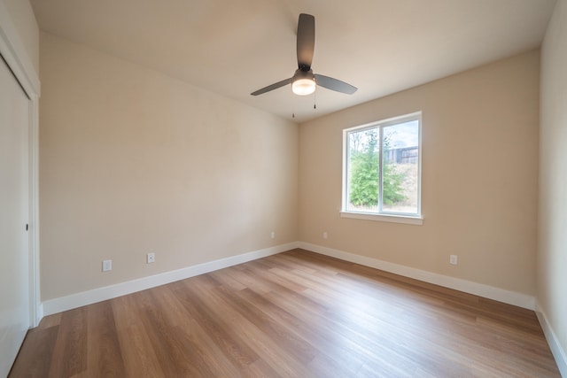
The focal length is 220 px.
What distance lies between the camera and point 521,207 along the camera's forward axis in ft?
7.64

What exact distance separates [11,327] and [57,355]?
36cm

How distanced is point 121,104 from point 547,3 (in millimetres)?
4011

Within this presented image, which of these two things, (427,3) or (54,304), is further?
(54,304)

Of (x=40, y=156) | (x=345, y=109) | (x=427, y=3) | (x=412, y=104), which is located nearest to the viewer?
(x=427, y=3)

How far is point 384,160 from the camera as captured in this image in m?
3.50

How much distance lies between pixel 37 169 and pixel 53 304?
1313 mm

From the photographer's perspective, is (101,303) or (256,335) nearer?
(256,335)

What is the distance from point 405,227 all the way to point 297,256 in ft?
6.20

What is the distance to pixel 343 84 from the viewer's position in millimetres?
2160

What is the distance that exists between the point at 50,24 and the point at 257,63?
189cm

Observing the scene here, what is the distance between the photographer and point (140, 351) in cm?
169

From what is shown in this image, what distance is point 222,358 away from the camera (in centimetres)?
162

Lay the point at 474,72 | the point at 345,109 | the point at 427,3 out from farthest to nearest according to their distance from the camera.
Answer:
the point at 345,109
the point at 474,72
the point at 427,3

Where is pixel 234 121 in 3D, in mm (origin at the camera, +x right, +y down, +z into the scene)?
(-807, -1105, 3619)

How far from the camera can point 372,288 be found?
9.07ft

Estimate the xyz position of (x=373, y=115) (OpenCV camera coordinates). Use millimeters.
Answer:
(1434, -1173, 3518)

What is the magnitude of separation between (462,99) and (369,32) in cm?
156

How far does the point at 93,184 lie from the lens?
7.72 ft

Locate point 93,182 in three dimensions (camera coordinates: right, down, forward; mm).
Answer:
(-2027, -66, 2352)

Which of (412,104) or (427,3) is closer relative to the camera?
(427,3)

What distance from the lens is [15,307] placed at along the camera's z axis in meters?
1.62

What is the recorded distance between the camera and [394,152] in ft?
11.1
